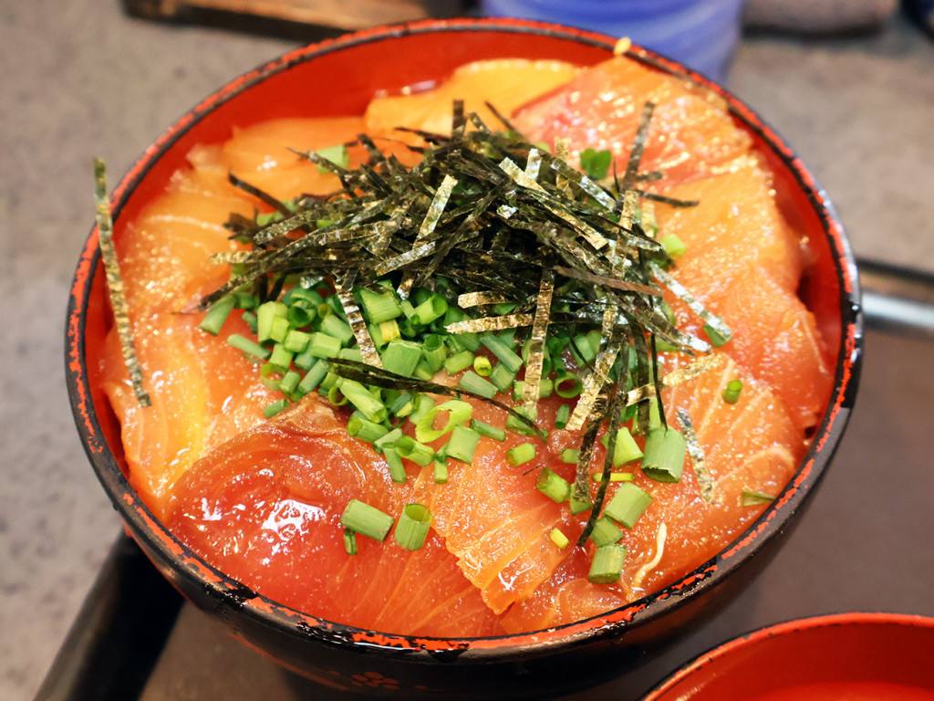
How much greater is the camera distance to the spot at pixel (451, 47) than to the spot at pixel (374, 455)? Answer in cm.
6.9 cm.
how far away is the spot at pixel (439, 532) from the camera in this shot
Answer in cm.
The camera is 19.5 cm from the spot at pixel (439, 532).
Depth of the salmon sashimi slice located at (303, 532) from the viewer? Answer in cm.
Depth: 19.8 cm.
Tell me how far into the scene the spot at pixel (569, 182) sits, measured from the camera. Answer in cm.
About 22.3 cm.
